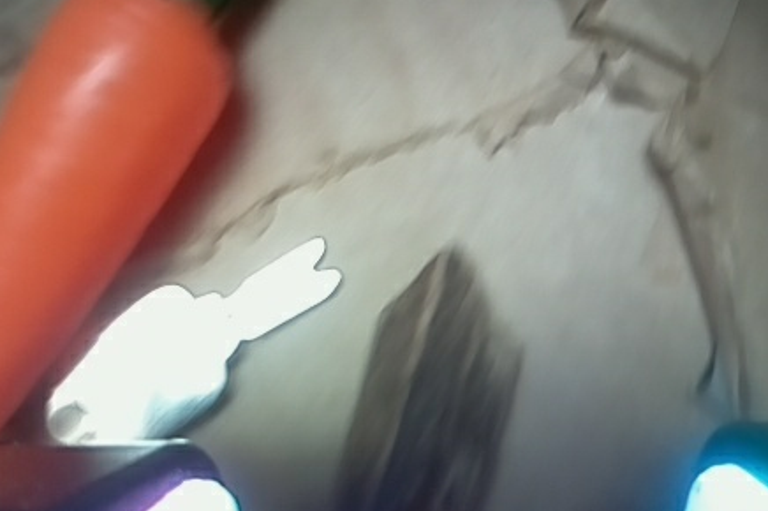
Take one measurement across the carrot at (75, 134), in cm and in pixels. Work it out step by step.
True size: about 2.8 cm
Edge pixels: (10, 97), (172, 190)
Size in the image = sqrt((172 - 10)^2 + (190 - 97)^2) = 187 px
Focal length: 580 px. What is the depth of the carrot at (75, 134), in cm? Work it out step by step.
Depth = focal length * true size / size in the image = 580 * 2.8 / 187 = 8.7 cm
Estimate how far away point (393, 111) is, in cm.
10.9
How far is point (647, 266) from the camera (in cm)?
10.4
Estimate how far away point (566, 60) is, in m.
0.106
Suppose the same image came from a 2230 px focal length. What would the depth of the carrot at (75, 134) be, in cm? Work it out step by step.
Depth = focal length * true size / size in the image = 2230 * 2.8 / 187 = 33.4 cm
